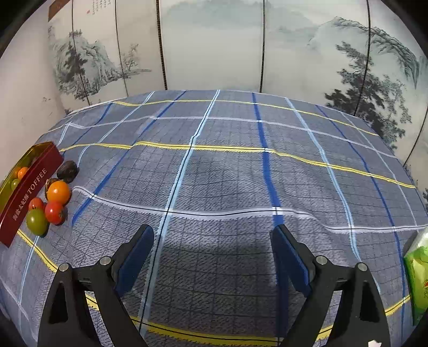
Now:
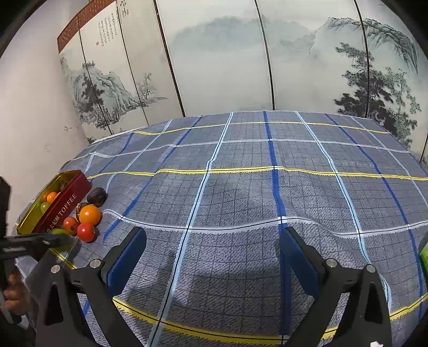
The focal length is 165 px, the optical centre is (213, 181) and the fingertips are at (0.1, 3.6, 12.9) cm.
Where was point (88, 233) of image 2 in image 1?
[56, 214]
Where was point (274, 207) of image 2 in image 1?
[268, 195]
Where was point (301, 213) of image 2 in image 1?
[295, 203]
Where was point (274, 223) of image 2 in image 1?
[268, 212]
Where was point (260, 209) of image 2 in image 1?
[252, 195]
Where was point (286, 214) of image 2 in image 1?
[280, 205]
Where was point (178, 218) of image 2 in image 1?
[156, 198]
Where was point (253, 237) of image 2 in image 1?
[244, 227]
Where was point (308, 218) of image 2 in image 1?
[302, 210]
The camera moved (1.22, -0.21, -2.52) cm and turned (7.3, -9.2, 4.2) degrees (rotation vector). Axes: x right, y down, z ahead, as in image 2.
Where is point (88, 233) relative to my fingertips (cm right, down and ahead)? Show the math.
In image 1: (56, 214)
Lens distortion: too large to triangulate
Depth by eye ≈ 17.5 cm
Right of the camera ≈ -17.7 cm
Down from the camera ≈ 7.5 cm
Offset = (right, down, depth) - fingertips = (-17.7, 7.5, 17.5) - (0.1, 3.6, 12.9) = (-17.8, 3.9, 4.6) cm
Is that point where the fingertips would close? no
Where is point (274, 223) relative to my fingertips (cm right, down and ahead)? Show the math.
In image 1: (268, 212)
Lens distortion: small
With the camera's turn undone = (268, 212) rotated by (-7.3, 9.2, -4.2) degrees = (305, 232)
Disparity in x = 305 - 274 = 31 px
Pixels from centre = 305 - 213 = 92 px
Depth = (focal length * move right - pixels from centre * move ahead) / disparity = (165 * 1.22 - 92 * (-2.52)) / 31 = (201.3 - (-231.84)) / 31 = 433.14 / 31 = 14.0 cm
Right of the camera ≈ 5.6 cm
Down from the camera ≈ 3.8 cm
Offset = (right, down, depth) - fingertips = (5.6, 3.8, 14.0) - (0.1, 3.6, 12.9) = (5.5, 0.2, 1.1) cm
Is that point where the fingertips would close? no
